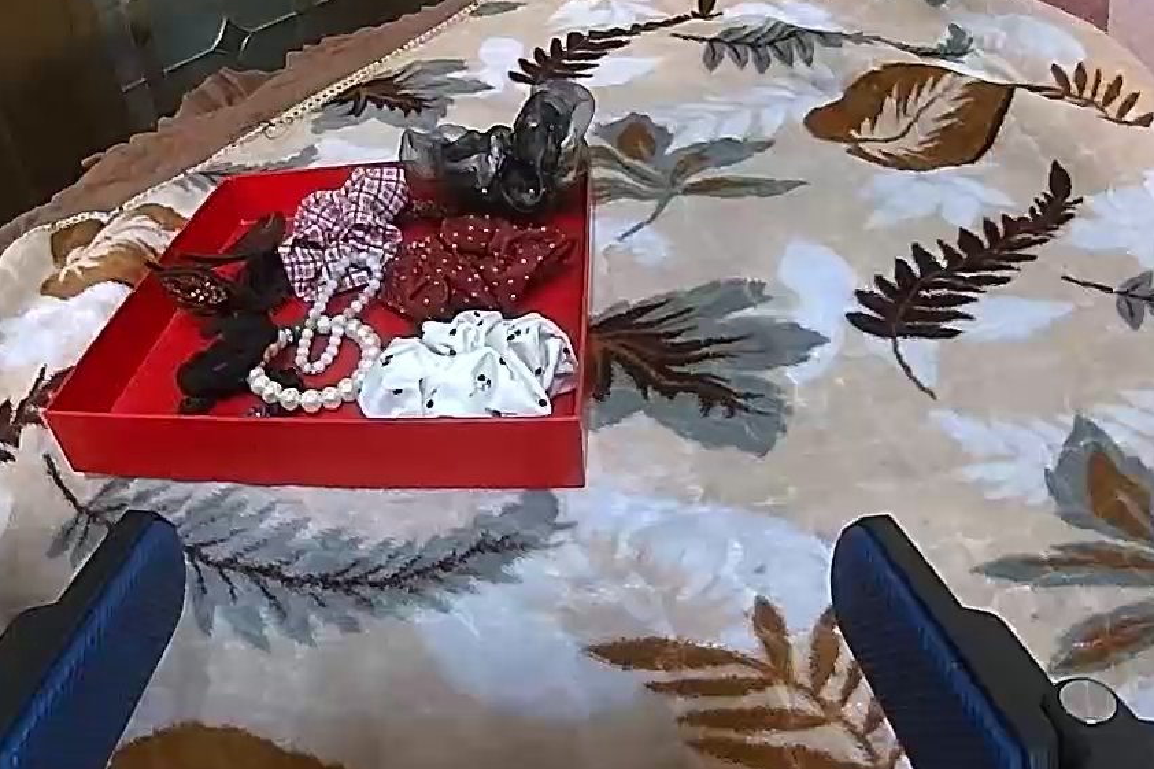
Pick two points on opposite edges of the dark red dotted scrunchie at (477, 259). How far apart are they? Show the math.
Real size ≈ 9.3 cm
Edges: (385, 276), (570, 251)
Size in pixels = √((570 - 385)² + (276 - 251)²) = 187 px
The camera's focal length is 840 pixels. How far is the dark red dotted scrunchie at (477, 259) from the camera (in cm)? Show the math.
Depth = focal length × real size / size in pixels = 840 × 9.3 / 187 = 41.8 cm
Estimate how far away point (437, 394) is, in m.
0.305
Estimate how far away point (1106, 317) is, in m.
0.349
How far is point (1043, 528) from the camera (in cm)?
26.1
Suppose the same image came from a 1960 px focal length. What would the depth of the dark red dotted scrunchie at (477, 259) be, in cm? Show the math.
Depth = focal length × real size / size in pixels = 1960 × 9.3 / 187 = 97.5 cm
